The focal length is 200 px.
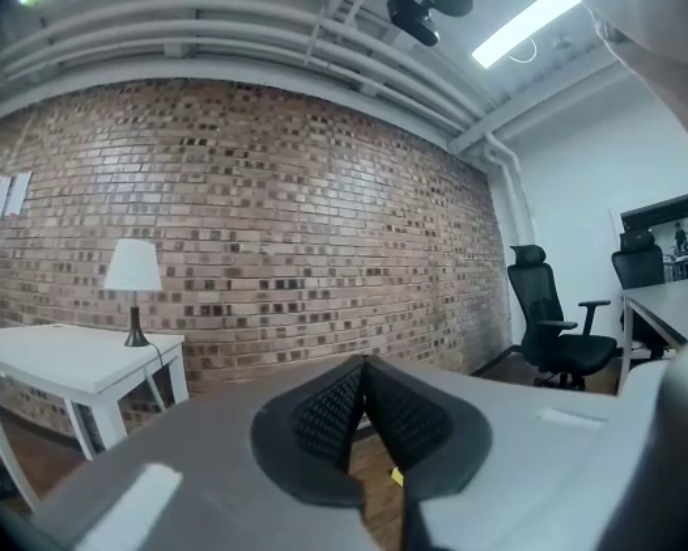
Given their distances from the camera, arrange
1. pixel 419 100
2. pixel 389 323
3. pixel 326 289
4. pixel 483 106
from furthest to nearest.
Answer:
pixel 483 106 → pixel 419 100 → pixel 389 323 → pixel 326 289

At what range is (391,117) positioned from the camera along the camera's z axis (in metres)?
1.46

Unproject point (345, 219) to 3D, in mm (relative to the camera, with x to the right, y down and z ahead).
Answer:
(9, -341, 1160)

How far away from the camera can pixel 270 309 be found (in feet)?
3.11

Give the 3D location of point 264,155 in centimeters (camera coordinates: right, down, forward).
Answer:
(-47.3, -68.8, 99.0)

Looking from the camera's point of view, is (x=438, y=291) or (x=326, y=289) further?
(x=438, y=291)

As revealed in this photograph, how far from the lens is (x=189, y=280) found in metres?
0.81

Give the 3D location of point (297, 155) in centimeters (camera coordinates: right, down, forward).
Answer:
(-29.7, -73.1, 106.9)

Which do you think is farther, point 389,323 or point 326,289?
point 389,323

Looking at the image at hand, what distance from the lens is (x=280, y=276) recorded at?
982 millimetres

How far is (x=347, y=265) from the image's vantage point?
3.726ft

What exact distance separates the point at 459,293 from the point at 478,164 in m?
1.88

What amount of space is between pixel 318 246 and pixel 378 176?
0.72 m

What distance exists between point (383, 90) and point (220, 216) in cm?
156.8

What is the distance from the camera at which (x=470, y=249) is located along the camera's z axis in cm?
167.3

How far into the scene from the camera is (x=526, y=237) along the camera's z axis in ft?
5.24

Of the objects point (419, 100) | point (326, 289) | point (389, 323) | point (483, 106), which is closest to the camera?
point (326, 289)

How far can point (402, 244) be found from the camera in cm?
132.2

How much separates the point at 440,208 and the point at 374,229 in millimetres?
771

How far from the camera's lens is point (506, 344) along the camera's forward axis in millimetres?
1844

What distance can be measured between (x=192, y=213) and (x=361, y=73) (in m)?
1.69

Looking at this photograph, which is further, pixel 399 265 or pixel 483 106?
pixel 483 106

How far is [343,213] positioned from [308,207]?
219 millimetres
